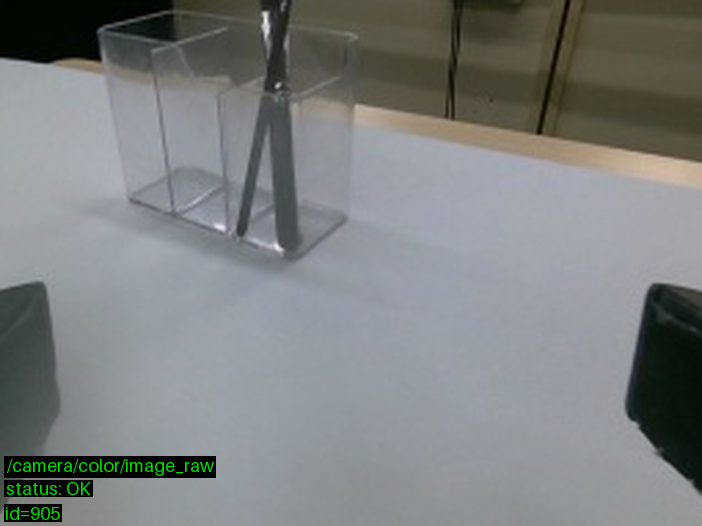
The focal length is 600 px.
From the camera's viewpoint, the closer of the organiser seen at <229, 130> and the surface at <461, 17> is the organiser seen at <229, 130>.
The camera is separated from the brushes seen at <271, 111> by 0.265 m.
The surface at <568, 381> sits 0.241 m from the camera.
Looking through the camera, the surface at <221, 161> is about 0.294 m away.
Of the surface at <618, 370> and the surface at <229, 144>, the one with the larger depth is the surface at <229, 144>.
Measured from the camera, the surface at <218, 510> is 0.184 m away.
